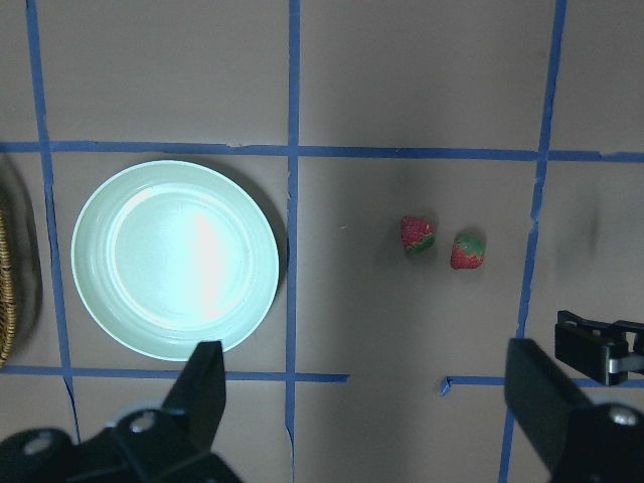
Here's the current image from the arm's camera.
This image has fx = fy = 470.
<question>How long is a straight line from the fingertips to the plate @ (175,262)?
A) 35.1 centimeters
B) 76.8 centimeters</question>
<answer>A) 35.1 centimeters</answer>
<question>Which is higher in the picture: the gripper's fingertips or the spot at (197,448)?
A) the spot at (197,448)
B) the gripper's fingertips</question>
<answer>B) the gripper's fingertips</answer>
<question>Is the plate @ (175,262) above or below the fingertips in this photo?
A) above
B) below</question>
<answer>A) above</answer>
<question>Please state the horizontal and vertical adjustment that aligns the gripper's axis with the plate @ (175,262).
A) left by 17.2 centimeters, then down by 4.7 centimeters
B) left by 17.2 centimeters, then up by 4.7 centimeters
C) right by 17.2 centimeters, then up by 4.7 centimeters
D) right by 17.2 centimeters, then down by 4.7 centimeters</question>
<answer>A) left by 17.2 centimeters, then down by 4.7 centimeters</answer>
